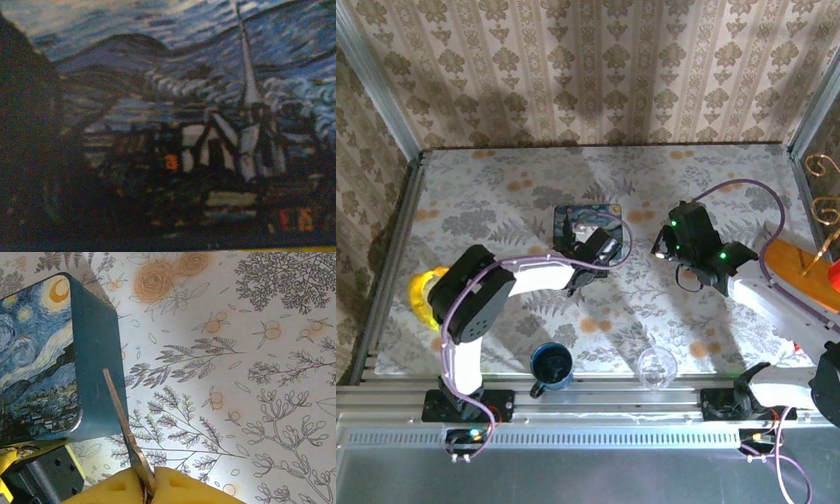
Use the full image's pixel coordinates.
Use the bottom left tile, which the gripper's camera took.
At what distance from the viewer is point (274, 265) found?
0.259 meters

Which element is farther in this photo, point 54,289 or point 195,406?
point 195,406

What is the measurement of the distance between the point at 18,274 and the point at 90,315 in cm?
19.2

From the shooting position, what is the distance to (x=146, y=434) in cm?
27.1

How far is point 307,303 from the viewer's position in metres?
0.244

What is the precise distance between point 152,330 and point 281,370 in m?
0.115

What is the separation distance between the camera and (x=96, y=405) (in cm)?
22.6

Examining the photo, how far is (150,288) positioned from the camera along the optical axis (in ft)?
0.978

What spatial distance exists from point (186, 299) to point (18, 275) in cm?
23.0

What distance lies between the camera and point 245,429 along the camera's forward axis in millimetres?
242

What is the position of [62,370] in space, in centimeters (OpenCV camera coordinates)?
(-7.6, -0.5, 21.9)

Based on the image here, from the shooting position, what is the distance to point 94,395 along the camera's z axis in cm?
23.0

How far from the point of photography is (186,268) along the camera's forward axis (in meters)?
0.288

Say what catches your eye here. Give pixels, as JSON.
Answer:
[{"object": "key", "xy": [124, 419]}]

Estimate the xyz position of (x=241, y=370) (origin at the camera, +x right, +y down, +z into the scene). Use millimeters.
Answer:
(58, -6, 252)

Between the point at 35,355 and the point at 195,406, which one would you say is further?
the point at 195,406

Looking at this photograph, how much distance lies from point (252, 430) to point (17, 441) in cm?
17.4

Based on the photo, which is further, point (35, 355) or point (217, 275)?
point (217, 275)
